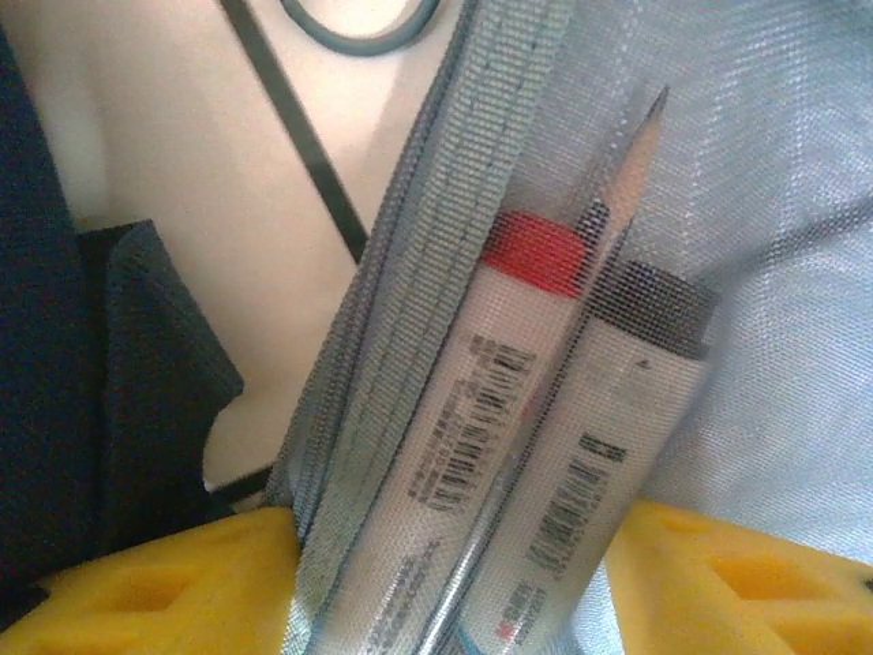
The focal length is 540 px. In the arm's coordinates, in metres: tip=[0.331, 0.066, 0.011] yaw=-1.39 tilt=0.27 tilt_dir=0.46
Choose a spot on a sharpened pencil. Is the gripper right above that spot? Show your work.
Sharpened pencil: pixel (637, 157)
Going straight down, the gripper lands at: (447, 532)
Offset right in the picture ≈ 0.028 m
Offset up in the picture ≈ 0.061 m
Picture right, in the arm's axes = (cos(yaw), sin(yaw)) = (cos(-1.39), sin(-1.39)) = (0.180, -0.984)
Picture up, in the arm's axes = (-sin(yaw), cos(yaw)) = (0.984, 0.180)
Move = offset right × picture right + offset up × picture up = 0.028 × (0.180, -0.984) + 0.061 × (0.984, 0.180) = (0.065, -0.017) m
Target = tip + move = (0.331, 0.066) + (0.065, -0.017) = (0.396, 0.049) m
Length of the move = √(0.065² + (-0.017)²) = 0.067 m
Lined up (within 0.02 m)? 0.067 ≥ 0.02, so no
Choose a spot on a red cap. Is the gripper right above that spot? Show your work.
Red cap: pixel (529, 253)
Going straight down, the gripper lands at: (447, 532)
Offset right in the picture ≈ 0.012 m
Offset up in the picture ≈ 0.049 m
Picture right, in the arm's axes = (cos(yaw), sin(yaw)) = (cos(-1.39), sin(-1.39)) = (0.180, -0.984)
Picture up, in the arm's axes = (-sin(yaw), cos(yaw)) = (0.984, 0.180)
Move = offset right × picture right + offset up × picture up = 0.012 × (0.180, -0.984) + 0.049 × (0.984, 0.180) = (0.050, -0.003) m
Target = tip + move = (0.331, 0.066) + (0.050, -0.003) = (0.381, 0.063) m
Length of the move = √(0.050² + (-0.003)²) = 0.050 m
Lined up (within 0.02 m)? 0.050 ≥ 0.02, so no
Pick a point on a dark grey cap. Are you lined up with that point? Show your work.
Dark grey cap: pixel (655, 311)
Going straight down, the gripper lands at: (447, 532)
Offset right in the picture ≈ 0.030 m
Offset up in the picture ≈ 0.040 m
Picture right, in the arm's axes = (cos(yaw), sin(yaw)) = (cos(-1.39), sin(-1.39)) = (0.180, -0.984)
Picture up, in the arm's axes = (-sin(yaw), cos(yaw)) = (0.984, 0.180)
Move = offset right × picture right + offset up × picture up = 0.030 × (0.180, -0.984) + 0.040 × (0.984, 0.180) = (0.045, -0.022) m
Target = tip + move = (0.331, 0.066) + (0.045, -0.022) = (0.376, 0.044) m
Length of the move = √(0.045² + (-0.022)²) = 0.050 m
Lined up (within 0.02 m)? 0.050 ≥ 0.02, so no
